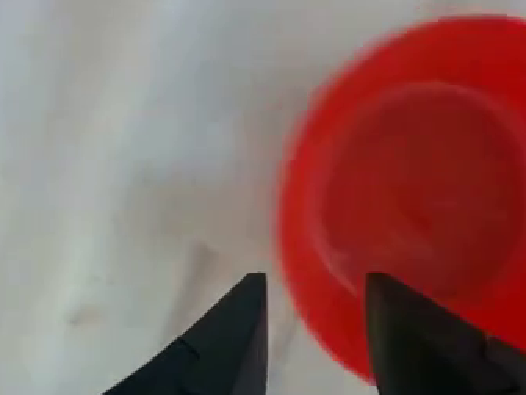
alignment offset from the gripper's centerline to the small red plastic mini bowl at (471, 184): right 0.06m, up 0.00m
